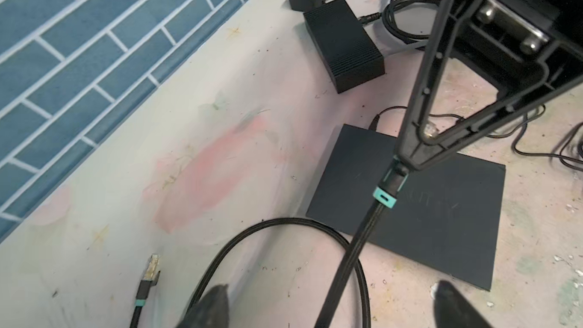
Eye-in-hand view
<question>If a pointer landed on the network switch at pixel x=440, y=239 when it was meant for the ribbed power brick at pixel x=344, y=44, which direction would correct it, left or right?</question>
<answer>left</answer>
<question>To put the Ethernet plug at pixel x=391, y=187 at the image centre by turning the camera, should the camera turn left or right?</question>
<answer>right</answer>
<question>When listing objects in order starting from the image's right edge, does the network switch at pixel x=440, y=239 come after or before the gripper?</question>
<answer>before</answer>
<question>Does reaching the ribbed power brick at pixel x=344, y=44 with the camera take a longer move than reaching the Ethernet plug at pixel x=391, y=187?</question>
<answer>yes</answer>
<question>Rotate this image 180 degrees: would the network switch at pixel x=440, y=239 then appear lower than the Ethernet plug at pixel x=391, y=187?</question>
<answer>no</answer>
